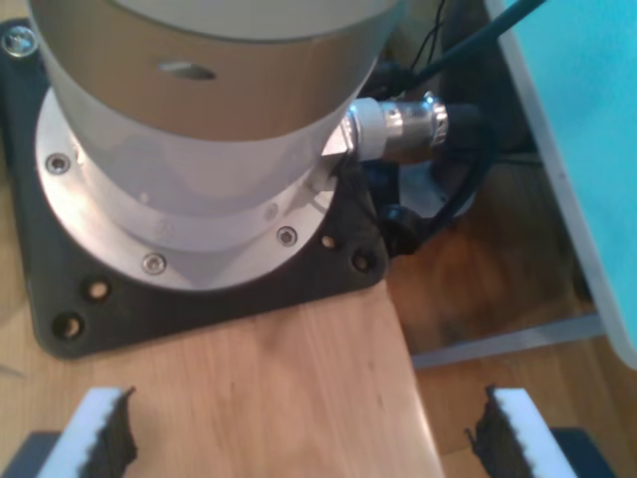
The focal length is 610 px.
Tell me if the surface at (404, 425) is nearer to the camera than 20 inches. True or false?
True
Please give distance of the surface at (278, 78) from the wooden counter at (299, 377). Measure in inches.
6.9 inches
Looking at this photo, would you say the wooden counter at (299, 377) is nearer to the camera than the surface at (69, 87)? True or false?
False
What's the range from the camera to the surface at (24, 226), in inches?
9.5 inches
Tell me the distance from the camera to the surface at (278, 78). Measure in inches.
4.1 inches
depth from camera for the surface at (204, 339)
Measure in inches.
9.9 inches
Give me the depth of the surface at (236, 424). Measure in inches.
9.6 inches
